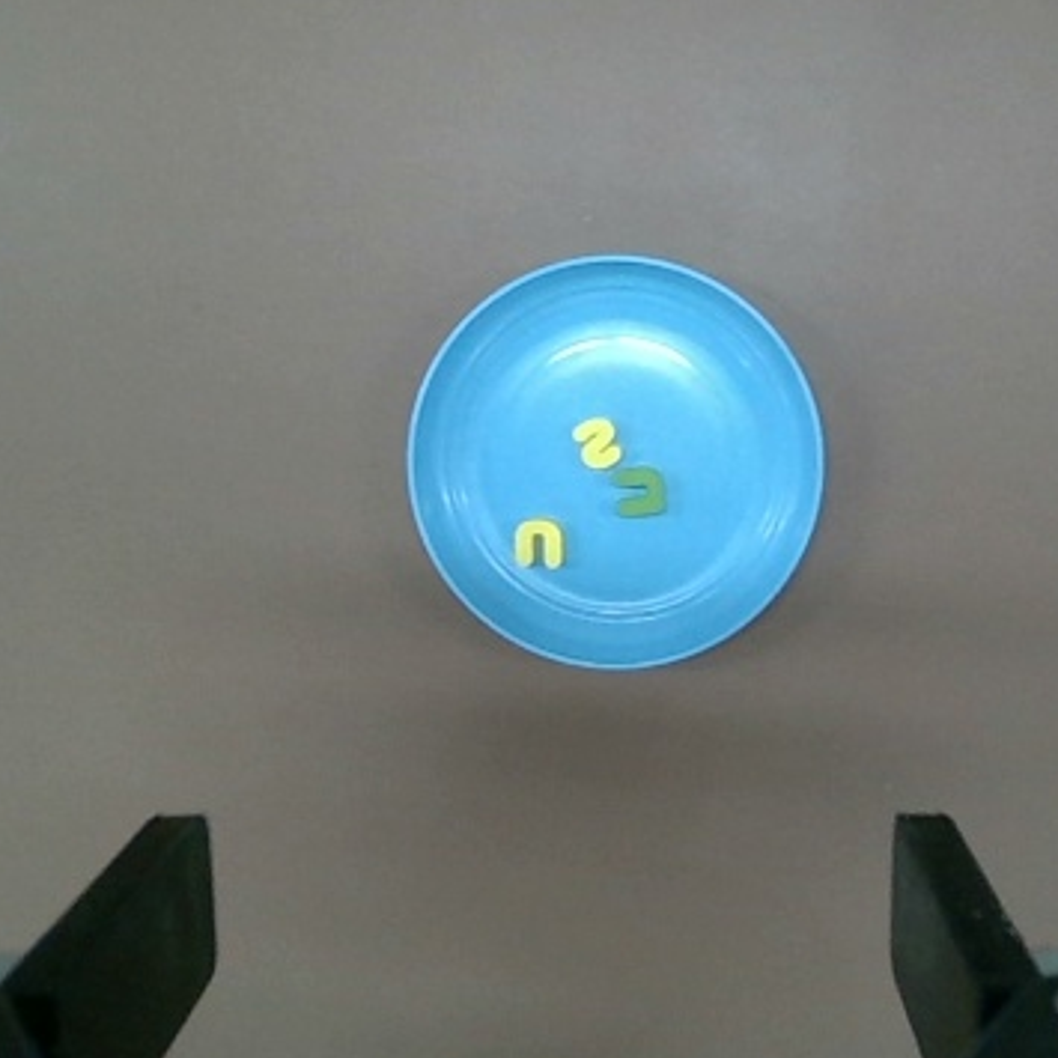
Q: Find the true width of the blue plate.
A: 196 millimeters.
